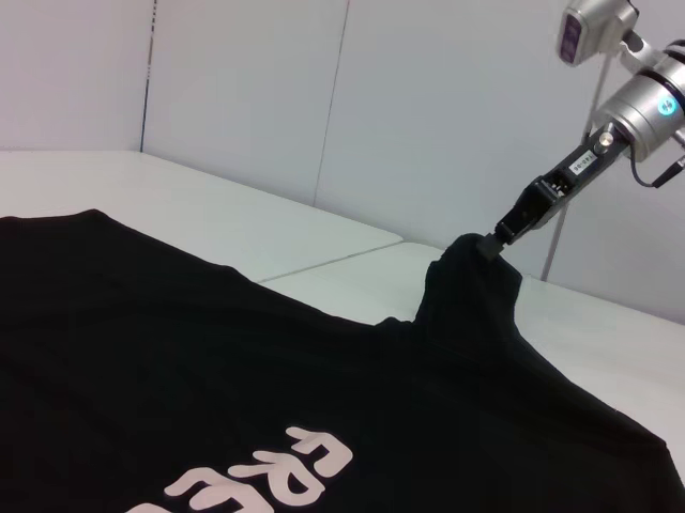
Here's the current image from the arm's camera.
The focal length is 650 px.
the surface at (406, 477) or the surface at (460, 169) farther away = The surface at (460, 169).
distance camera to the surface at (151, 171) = 104 cm.
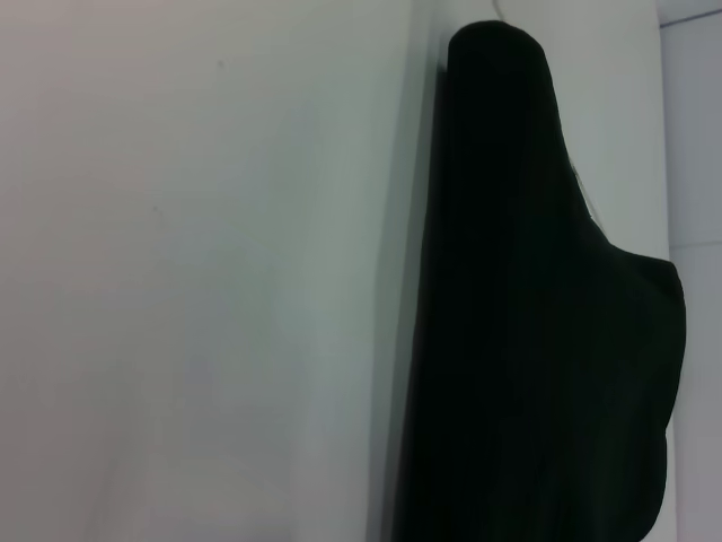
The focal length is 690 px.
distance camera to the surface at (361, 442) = 21 cm.
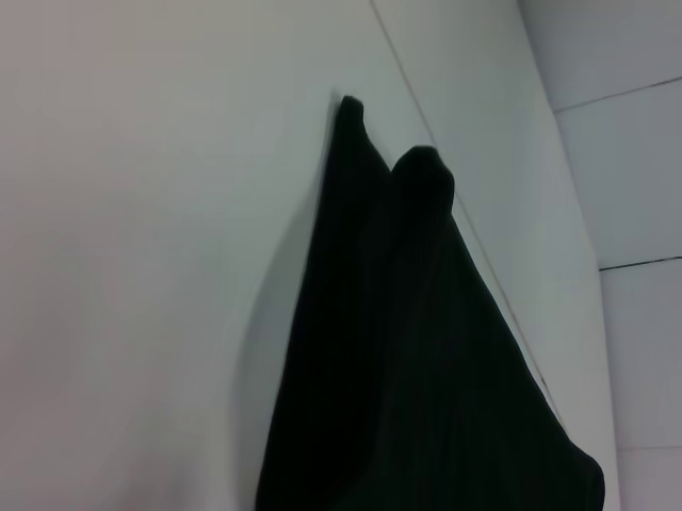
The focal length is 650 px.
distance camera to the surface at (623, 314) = 117 cm.
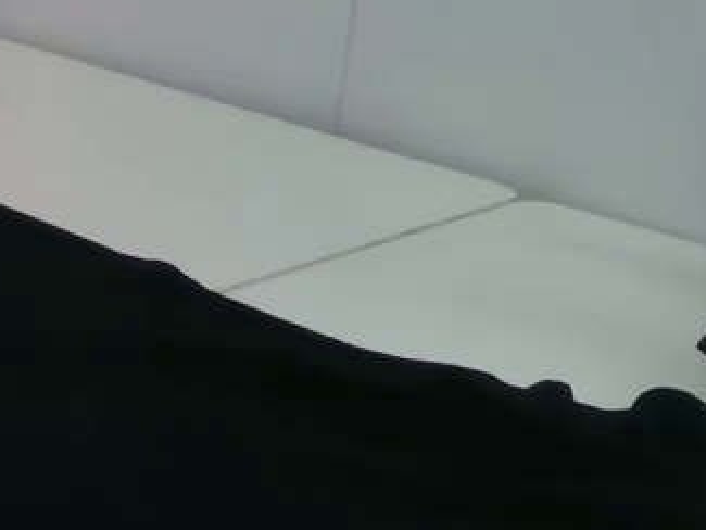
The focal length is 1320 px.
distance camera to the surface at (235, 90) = 107 cm.
